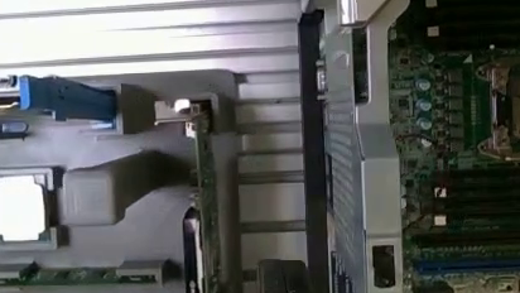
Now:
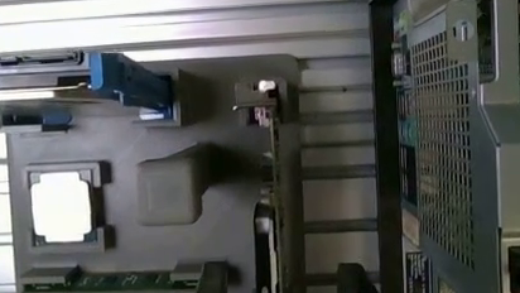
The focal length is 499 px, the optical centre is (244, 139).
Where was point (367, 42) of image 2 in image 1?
[297, 58]
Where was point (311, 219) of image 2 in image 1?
[247, 220]
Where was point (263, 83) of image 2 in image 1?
[178, 102]
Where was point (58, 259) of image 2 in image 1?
[15, 256]
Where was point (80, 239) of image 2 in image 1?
[35, 238]
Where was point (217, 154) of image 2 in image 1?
[163, 160]
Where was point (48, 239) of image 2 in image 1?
[5, 238]
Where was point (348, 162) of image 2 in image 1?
[283, 168]
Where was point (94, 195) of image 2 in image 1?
[48, 197]
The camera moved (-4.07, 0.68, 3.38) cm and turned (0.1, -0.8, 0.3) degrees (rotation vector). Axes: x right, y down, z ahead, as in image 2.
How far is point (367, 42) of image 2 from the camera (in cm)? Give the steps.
Same point in image 1: (297, 58)
Lens distortion: small
Without the rotation = (297, 58) rotated by (-0.1, 0.8, -0.3) degrees = (304, 58)
Shift in x = 304 - 367 = -63 px
Pixels from centre = 304 - 244 = 60 px
Depth = (focal length * move right - pixels from centre * move ahead) / shift = (499 * (-4.07) - 60 * 3.38) / (-63) = (-2030.93 - 202.8) / (-63) = -2233.73 / (-63) = 35.5 cm
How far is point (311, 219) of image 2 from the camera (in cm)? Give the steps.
Same point in image 1: (247, 220)
Lens distortion: small
Without the rotation = (247, 220) rotated by (-0.1, 0.8, -0.3) degrees = (254, 221)
Shift in x = 254 - 311 = -57 px
Pixels from centre = 254 - 244 = 10 px
Depth = (focal length * move right - pixels from centre * move ahead) / shift = (499 * (-4.07) - 10 * 3.38) / (-57) = (-2030.93 - 33.8) / (-57) = -2064.73 / (-57) = 36.2 cm
